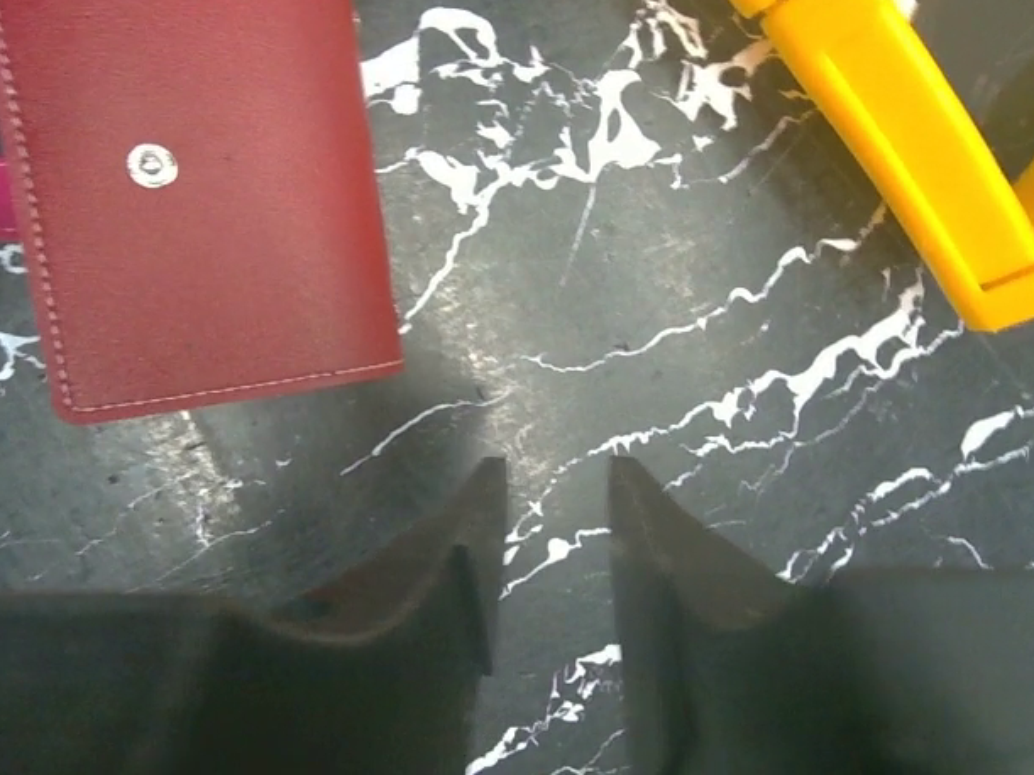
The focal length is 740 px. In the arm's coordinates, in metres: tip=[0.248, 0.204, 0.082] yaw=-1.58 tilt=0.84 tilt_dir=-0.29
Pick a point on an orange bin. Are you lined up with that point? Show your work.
Orange bin: pixel (931, 151)
Going straight down, the gripper lands at: (490, 427)
Error right in the picture: about 0.113 m
Error up in the picture: about 0.076 m
Picture right, in the arm's axes = (cos(yaw), sin(yaw)) = (cos(-1.58), sin(-1.58)) = (-0.009, -1.000)
Picture up, in the arm's axes = (-sin(yaw), cos(yaw)) = (1.000, -0.009)
Move = error right * picture right + error up * picture up = 0.113 * (-0.009, -1.000) + 0.076 * (1.000, -0.009) = (0.075, -0.114) m
Target = tip + move = (0.248, 0.204) + (0.075, -0.114) = (0.323, 0.090) m
Length of the move = sqrt(0.075^2 + (-0.114)^2) = 0.136 m
Lined up (within 0.02 m)? 0.136 >= 0.02, so no
